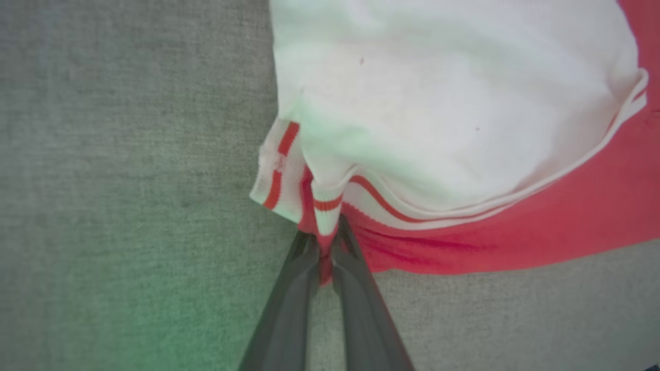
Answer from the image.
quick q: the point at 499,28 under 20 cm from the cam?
Yes
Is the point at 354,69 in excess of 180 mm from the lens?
No
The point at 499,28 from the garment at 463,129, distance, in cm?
4.2 cm
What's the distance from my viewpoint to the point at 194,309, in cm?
8.9 cm
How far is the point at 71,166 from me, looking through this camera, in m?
0.079 m
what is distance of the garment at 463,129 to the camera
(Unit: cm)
10.4 cm
